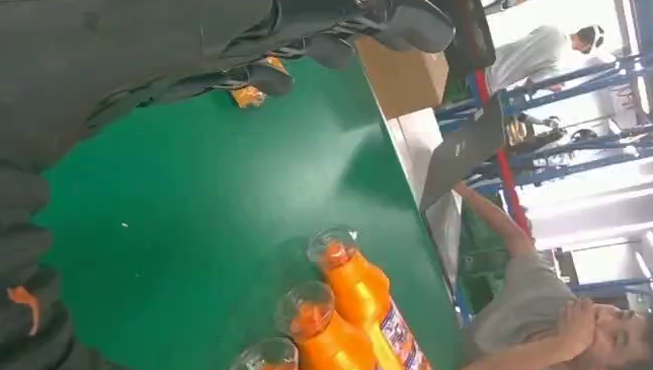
what is distance of pixel <373, 323> to the camera
A. 81.5 centimeters B. 33.0 centimeters C. 51.8 centimeters
C

Guess how far pixel <81, 326> is from the lens.
A. 6.6 centimeters B. 27.0 centimeters C. 13.3 centimeters
B

If I drew a straight line from pixel <81, 326> to pixel <335, 247>, how long would it be?
A. 29.8 centimeters B. 63.6 centimeters C. 43.5 centimeters
A

